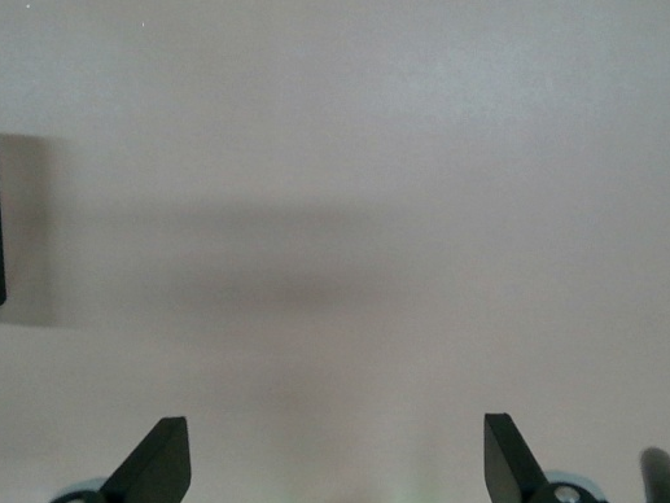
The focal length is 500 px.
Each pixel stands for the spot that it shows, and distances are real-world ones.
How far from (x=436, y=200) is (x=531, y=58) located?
198mm

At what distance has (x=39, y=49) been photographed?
62.6cm

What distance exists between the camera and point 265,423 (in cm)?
70.9

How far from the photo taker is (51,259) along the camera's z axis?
0.689m

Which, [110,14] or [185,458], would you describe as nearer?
[185,458]

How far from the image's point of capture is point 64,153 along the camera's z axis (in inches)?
25.69

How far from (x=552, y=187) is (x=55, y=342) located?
2.271 ft

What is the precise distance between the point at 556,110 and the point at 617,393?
0.380m

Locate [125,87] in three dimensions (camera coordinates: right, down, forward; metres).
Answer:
(-0.256, -0.201, 0.624)

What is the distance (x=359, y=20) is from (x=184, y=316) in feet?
1.435

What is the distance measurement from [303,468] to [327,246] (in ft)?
1.067

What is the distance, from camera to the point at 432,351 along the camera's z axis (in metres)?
0.658

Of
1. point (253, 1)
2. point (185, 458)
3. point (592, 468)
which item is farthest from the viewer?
point (592, 468)

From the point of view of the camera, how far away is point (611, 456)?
664 millimetres

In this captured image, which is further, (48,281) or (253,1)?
(48,281)

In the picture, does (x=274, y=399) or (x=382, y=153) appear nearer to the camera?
(x=382, y=153)

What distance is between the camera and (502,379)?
65.6cm

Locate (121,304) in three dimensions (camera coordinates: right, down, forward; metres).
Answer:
(-0.285, 0.070, 0.693)

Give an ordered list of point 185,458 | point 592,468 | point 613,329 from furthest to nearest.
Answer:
point 592,468
point 613,329
point 185,458

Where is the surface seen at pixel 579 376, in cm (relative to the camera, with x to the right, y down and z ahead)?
(32.4, 16.5, 64.2)

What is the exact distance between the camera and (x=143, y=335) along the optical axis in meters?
0.700

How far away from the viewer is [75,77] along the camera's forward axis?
628 mm

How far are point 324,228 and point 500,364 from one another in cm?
29.3
